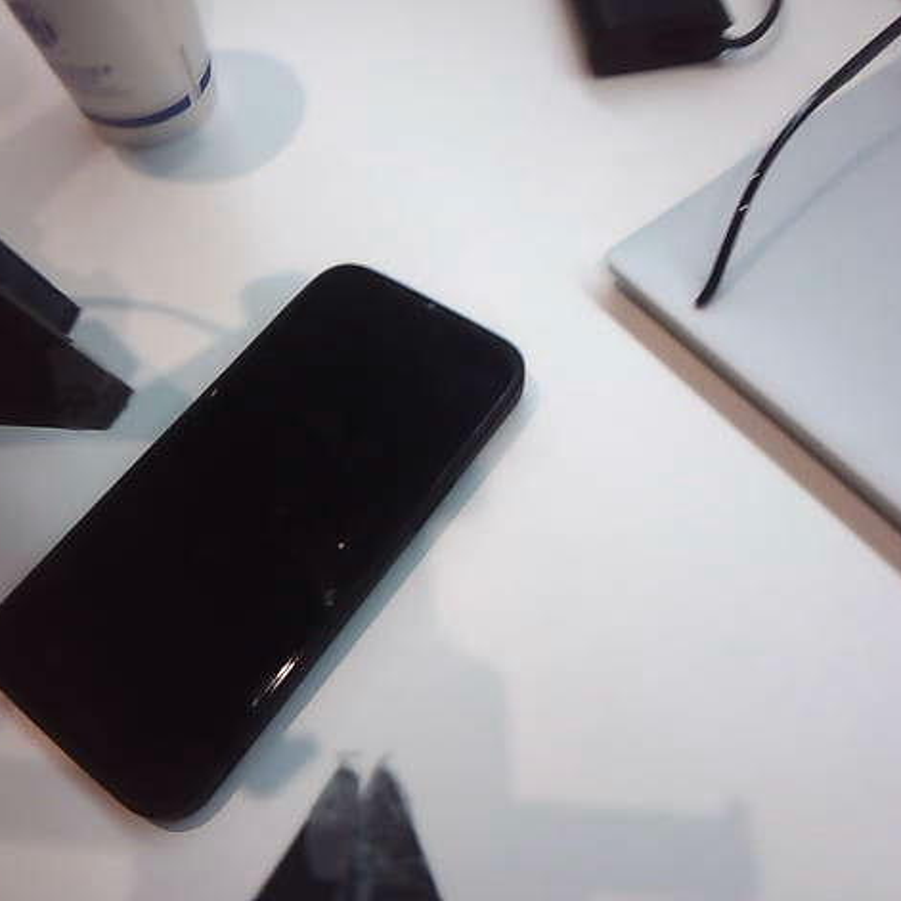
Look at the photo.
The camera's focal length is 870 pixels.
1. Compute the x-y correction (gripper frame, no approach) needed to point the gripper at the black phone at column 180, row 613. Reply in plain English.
Move the gripper 6.3 centimeters to the left and 8.1 centimeters down.
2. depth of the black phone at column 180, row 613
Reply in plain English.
Close to 23.5 centimeters.
